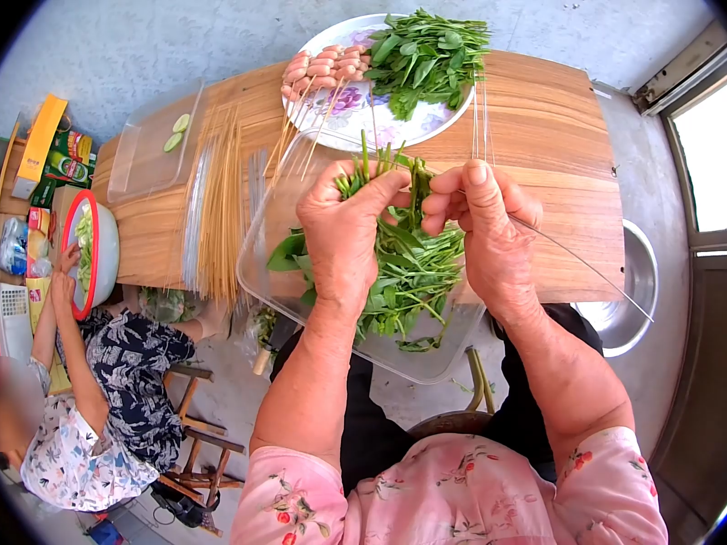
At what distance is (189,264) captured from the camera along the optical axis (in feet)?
1.657

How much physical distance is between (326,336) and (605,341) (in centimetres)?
88.1

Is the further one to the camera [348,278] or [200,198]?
[200,198]

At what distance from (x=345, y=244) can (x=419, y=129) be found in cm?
31.8

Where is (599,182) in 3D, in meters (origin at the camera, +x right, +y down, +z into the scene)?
(0.440, -0.170, 0.361)

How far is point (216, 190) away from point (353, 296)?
16.90 inches

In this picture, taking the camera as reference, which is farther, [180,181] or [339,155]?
[180,181]

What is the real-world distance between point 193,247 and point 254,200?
176 mm

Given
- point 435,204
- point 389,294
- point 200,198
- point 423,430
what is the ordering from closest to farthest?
point 435,204 < point 389,294 < point 423,430 < point 200,198

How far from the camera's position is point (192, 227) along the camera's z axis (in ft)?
1.643

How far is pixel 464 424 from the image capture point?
1.368 ft

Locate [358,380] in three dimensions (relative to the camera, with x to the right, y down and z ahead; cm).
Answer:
(-0.8, 16.1, 39.5)

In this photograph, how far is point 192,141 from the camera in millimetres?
514

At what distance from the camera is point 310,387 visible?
9.06 inches

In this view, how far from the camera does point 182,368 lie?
34.27 inches

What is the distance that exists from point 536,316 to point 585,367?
8.2 cm

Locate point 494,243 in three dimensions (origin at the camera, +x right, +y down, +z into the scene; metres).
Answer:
(0.086, -0.019, 0.168)

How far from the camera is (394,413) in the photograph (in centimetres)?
72.8

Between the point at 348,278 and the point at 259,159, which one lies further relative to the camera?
the point at 259,159

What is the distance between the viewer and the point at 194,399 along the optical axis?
34.67 inches

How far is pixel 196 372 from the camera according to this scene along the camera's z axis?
2.795ft

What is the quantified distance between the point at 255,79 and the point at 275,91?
0.079 metres

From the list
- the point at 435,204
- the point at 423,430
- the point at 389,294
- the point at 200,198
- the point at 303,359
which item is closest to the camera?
the point at 435,204
